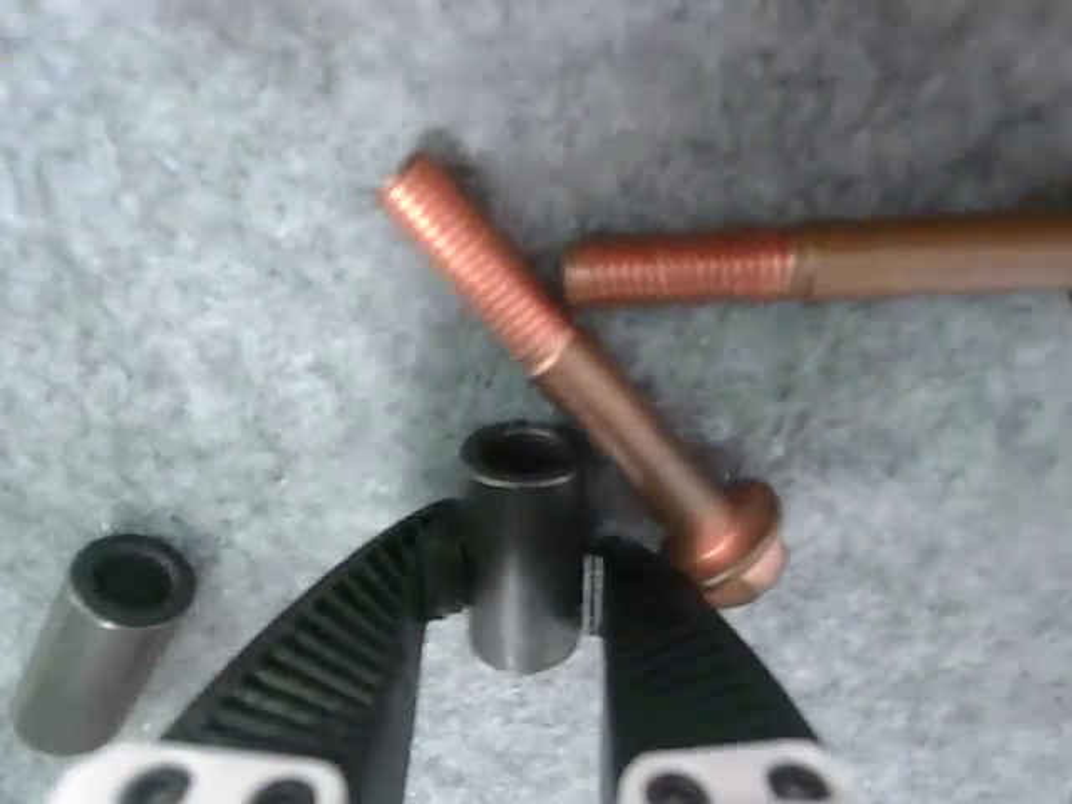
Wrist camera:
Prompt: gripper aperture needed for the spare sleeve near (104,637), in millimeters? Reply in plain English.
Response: To fit around the spare sleeve near (104,637), the fingers should spread 18 mm.

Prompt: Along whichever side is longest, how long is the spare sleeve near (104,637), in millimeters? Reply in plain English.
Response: The true length of the spare sleeve near (104,637), not its pixel size, is 38 mm.

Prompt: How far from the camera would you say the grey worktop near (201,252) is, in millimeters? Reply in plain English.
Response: The camera sees the grey worktop near (201,252) at a depth of 99 mm.

